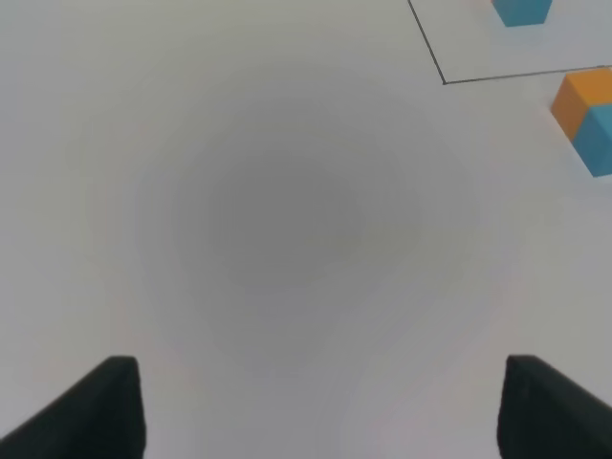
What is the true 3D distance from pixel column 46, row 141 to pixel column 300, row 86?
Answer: 22 cm
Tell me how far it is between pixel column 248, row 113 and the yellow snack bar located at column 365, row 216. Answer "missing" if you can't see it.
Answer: missing
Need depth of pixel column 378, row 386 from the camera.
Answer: 36 cm
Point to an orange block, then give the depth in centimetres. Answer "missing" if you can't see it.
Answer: column 583, row 98, 47 cm
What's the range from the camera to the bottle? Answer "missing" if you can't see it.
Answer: missing
